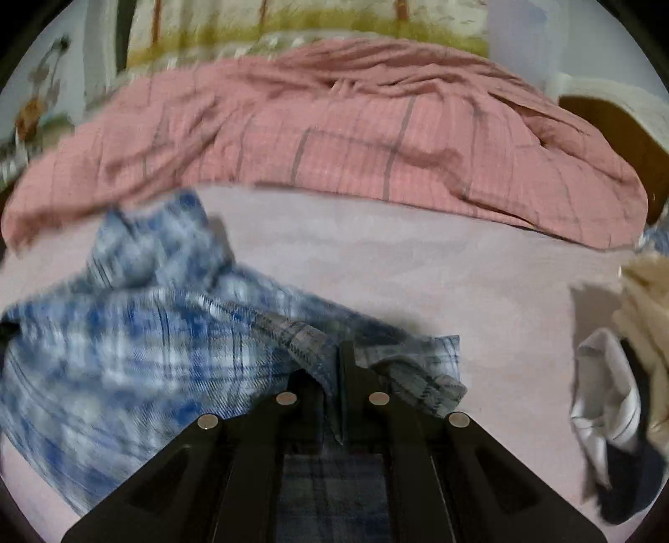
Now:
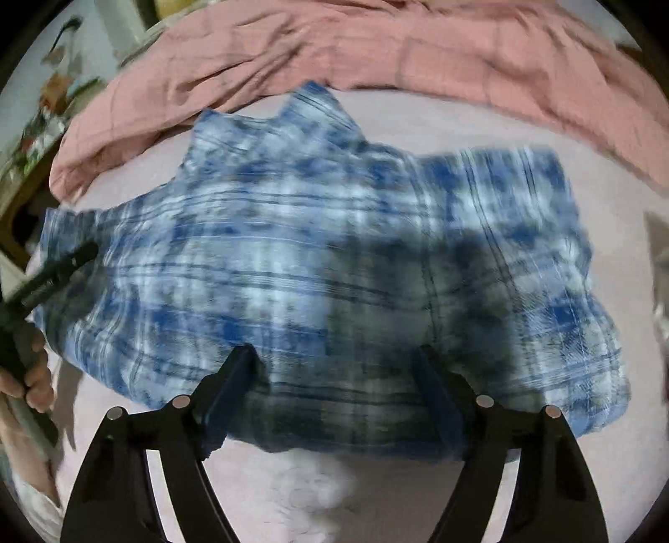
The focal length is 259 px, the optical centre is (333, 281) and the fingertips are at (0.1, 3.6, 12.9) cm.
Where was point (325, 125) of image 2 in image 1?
[186, 248]
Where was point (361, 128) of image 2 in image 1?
[232, 243]
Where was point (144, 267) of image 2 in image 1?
[26, 383]
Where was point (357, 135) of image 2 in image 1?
[216, 258]
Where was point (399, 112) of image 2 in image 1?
[284, 217]
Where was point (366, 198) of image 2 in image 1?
[179, 364]
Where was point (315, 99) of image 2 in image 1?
[183, 214]
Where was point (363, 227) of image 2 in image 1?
[171, 395]
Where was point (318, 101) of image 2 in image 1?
[186, 217]
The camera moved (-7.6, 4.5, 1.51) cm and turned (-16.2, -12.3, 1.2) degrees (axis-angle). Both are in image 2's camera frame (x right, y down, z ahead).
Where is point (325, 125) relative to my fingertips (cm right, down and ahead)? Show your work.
Match in image 1: (186, 248)
Lens distortion: too large to triangulate
Depth ≈ 17.8 cm
Right of the camera ≈ -0.7 cm
Down from the camera ≈ -12.4 cm
Offset = (right, down, depth) − fingertips = (-0.7, -12.4, 17.8) − (0.1, 3.6, 12.9) = (-0.8, -16.0, 4.9) cm
Between the fingers? no
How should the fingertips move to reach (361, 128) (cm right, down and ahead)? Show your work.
Match in image 1: (232, 243)
Lens distortion: too large to triangulate
Depth ≈ 22.8 cm
Right of the camera ≈ 2.9 cm
Down from the camera ≈ -15.7 cm
Offset = (right, down, depth) − fingertips = (2.9, -15.7, 22.8) − (0.1, 3.6, 12.9) = (2.8, -19.3, 9.9) cm
Between the fingers? no
